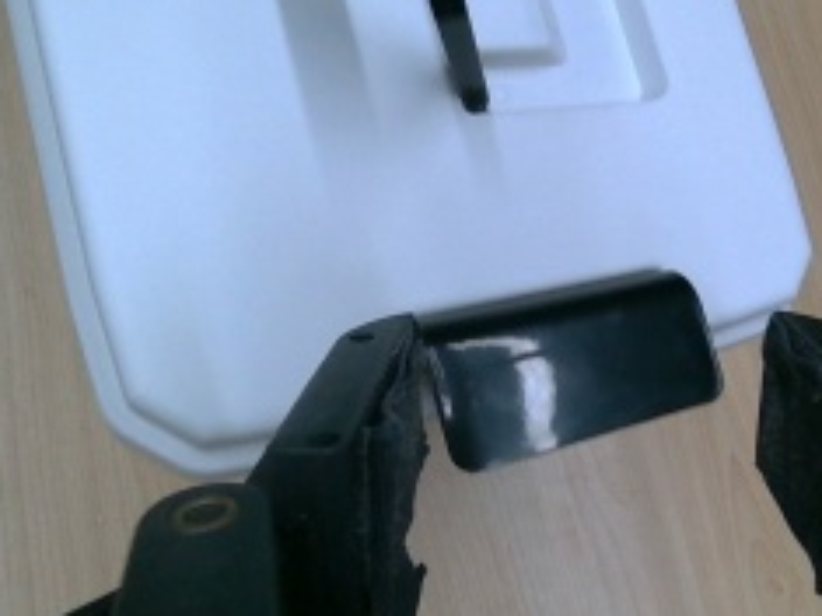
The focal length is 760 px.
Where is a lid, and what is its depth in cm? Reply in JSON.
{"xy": [222, 124], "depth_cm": 15.5}
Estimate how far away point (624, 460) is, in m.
0.335
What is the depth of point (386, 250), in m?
0.161
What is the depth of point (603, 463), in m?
0.331
